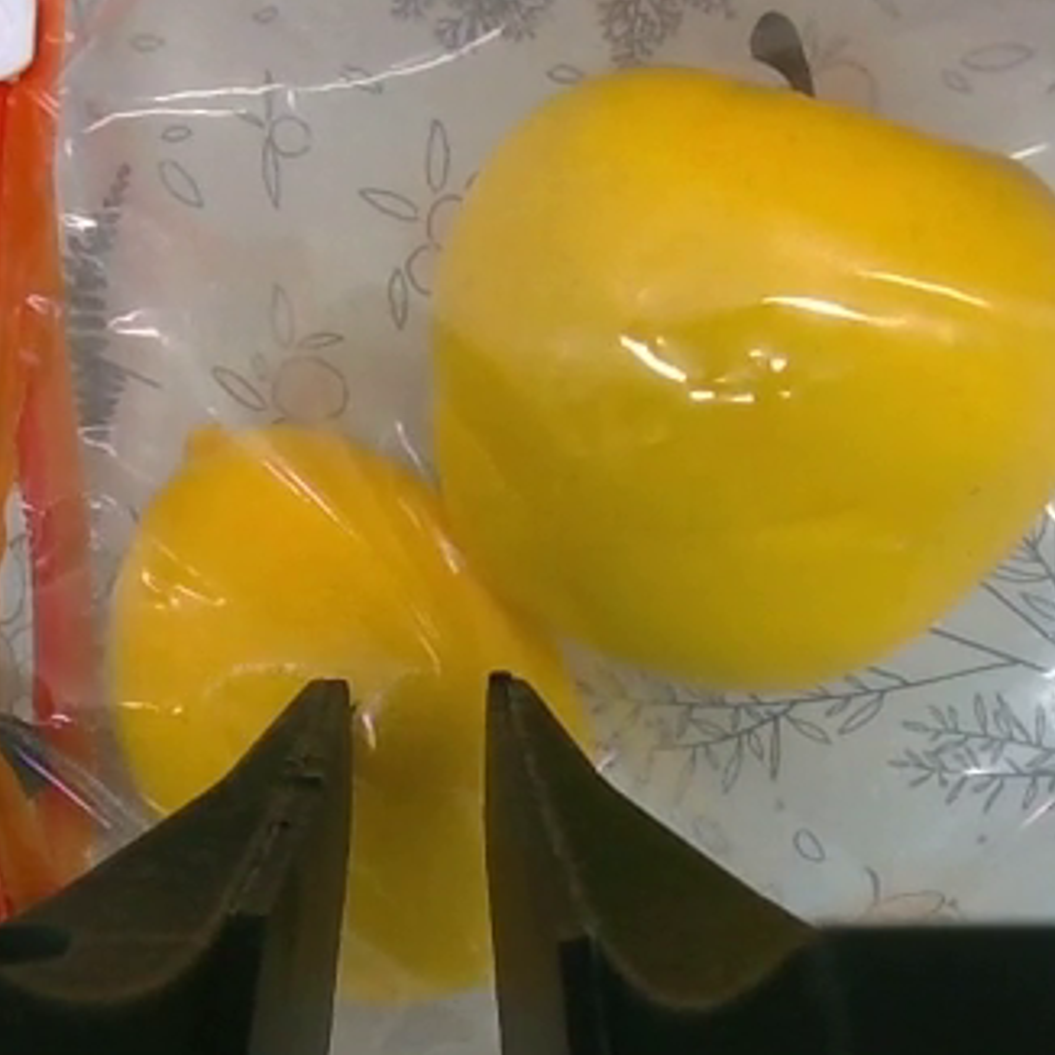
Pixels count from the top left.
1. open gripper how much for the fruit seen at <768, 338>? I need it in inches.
About 3.0in, judging by the image.
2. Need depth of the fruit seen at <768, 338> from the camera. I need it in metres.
About 0.137m from the camera.
